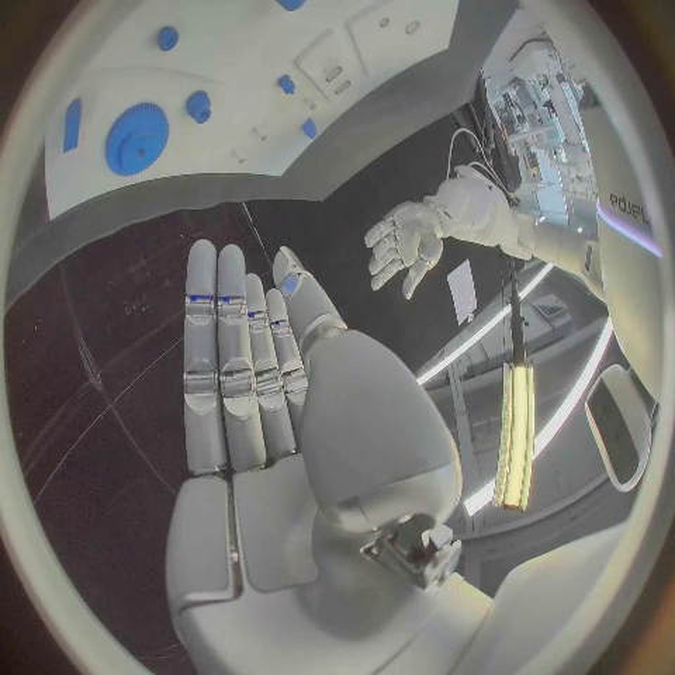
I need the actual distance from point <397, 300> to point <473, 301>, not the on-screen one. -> approx 0.615 m
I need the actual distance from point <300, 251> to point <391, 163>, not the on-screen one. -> It's about 0.588 m.
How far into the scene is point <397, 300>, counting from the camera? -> Looks like 1.105 m.
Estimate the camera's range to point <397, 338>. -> Somewhere near 1.168 m.
